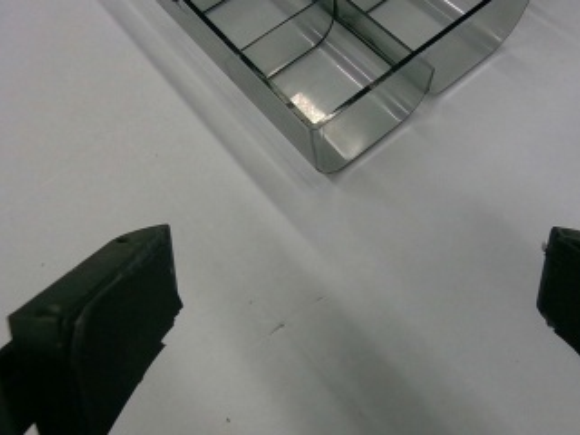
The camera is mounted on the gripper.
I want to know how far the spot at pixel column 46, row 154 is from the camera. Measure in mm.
197mm
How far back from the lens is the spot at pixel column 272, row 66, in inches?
7.7in
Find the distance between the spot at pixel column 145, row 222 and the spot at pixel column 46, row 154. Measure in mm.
65mm
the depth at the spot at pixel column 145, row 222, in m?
0.177m
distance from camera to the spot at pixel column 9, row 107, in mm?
210mm
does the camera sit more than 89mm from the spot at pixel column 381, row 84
yep
